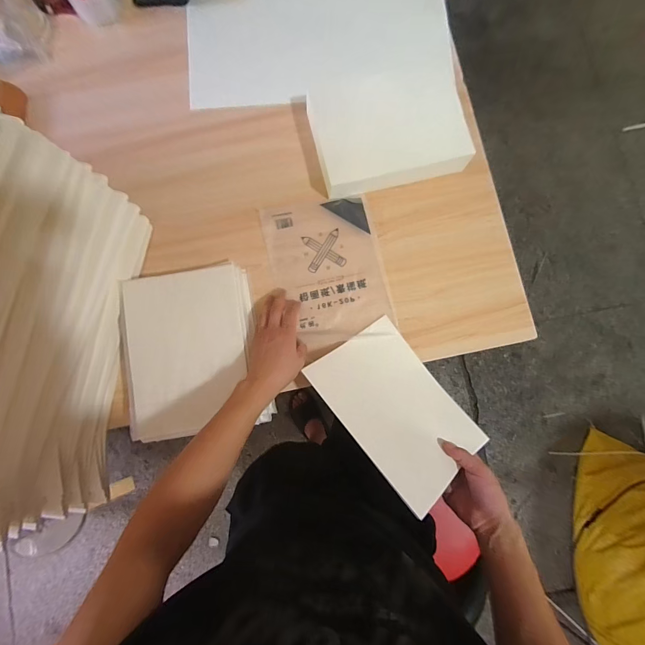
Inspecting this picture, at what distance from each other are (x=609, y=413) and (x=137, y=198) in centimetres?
185.6

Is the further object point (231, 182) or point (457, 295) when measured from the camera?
point (231, 182)

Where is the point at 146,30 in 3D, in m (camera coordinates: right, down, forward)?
(-0.356, -0.589, 0.648)

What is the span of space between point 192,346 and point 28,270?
0.226 metres

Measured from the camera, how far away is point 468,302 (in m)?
0.581

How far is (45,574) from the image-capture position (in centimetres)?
117.4

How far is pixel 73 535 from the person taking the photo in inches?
47.39

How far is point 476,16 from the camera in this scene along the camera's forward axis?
1.559 meters

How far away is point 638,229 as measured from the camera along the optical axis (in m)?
1.457

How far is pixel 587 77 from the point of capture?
1543 millimetres

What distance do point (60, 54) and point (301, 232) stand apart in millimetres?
614

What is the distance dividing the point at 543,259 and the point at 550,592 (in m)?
1.373

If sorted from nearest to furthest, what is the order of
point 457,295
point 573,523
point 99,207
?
point 99,207 → point 457,295 → point 573,523

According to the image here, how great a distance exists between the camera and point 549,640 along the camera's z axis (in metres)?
0.349

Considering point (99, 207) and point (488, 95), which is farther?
point (488, 95)

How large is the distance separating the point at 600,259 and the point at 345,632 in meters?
1.790

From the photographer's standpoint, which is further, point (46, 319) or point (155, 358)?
point (155, 358)

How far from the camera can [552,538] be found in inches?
50.82

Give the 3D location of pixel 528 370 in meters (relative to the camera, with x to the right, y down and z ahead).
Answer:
(0.882, 0.207, 1.367)

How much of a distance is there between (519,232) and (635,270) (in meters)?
0.533

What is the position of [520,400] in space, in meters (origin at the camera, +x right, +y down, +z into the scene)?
(0.845, 0.336, 1.365)

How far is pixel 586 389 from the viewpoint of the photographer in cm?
137.6

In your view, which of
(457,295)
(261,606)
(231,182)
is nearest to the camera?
(261,606)
